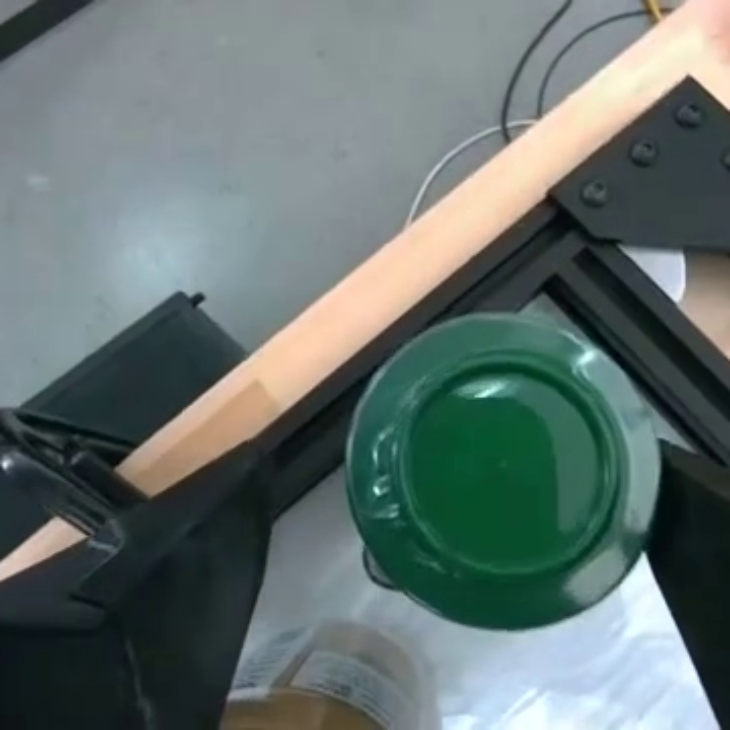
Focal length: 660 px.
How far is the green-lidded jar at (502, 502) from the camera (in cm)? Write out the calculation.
Physical span ~ 4.6 cm
Endpoints: (502, 315), (502, 627)
Span in the image = 627 - 315 = 312 px
Depth = focal length * physical span / span in the image = 660 * 4.6 / 312 = 9.7 cm
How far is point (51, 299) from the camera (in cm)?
110.6
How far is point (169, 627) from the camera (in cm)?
6.8
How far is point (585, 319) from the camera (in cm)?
20.2
